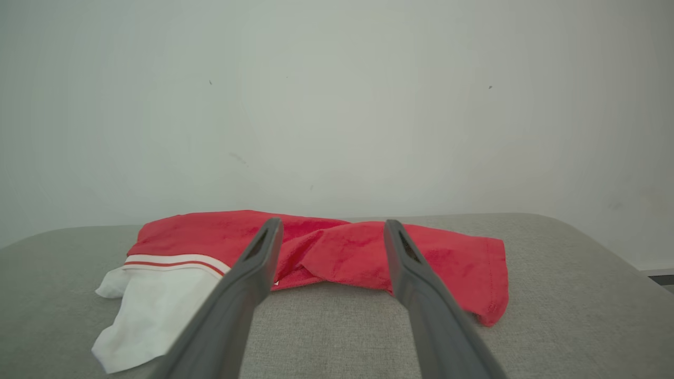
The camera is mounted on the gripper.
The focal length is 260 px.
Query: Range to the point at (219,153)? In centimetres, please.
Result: 57.4 cm
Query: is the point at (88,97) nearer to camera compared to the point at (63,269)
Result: no
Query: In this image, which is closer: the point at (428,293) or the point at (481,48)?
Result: the point at (428,293)
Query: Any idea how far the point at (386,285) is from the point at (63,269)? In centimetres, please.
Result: 42.9 cm
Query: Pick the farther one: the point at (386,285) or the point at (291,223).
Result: the point at (291,223)
